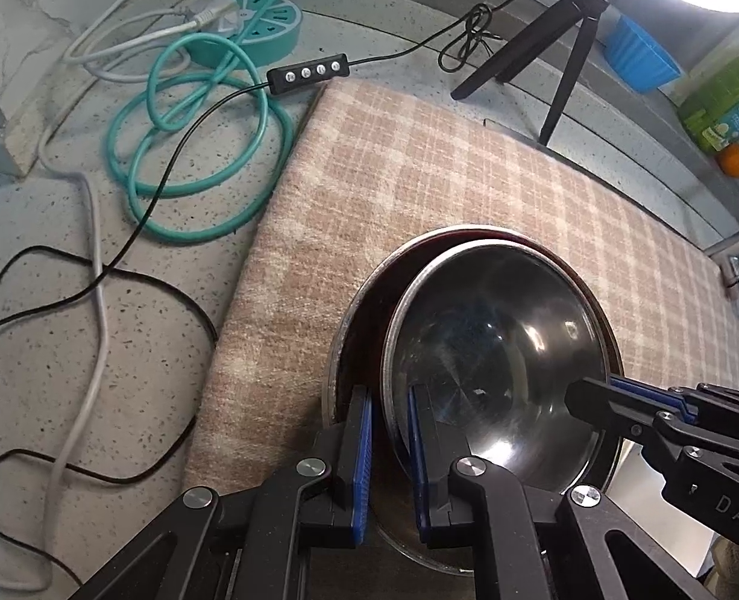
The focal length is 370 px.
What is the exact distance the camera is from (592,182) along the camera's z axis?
308 millimetres

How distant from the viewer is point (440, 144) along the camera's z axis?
0.847 feet

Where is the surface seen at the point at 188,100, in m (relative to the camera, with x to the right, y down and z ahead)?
(-0.140, -0.150, 0.228)

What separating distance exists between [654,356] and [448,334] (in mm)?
245

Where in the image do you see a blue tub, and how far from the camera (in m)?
[639,56], 0.288 m

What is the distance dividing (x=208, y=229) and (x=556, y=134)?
15.18 inches

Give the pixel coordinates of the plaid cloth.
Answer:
(458,170)

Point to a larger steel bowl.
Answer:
(347, 321)

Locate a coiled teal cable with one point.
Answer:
(187, 153)

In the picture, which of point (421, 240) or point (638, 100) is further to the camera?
point (638, 100)

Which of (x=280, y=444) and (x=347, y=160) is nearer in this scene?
(x=280, y=444)

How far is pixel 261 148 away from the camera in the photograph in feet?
0.827

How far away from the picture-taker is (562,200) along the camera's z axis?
0.913 feet

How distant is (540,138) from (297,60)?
26.3 cm

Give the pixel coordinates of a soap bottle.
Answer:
(735,92)

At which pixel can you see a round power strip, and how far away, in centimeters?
(254, 20), 24.4 centimeters

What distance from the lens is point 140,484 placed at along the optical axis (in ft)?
0.538

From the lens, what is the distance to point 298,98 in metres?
0.271

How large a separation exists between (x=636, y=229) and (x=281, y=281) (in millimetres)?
346

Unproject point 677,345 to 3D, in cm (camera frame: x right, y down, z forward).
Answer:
(30.4, 4.6, 27.1)

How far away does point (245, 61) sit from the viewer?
224 mm

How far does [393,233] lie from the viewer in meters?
0.221

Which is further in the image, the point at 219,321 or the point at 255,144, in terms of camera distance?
the point at 255,144
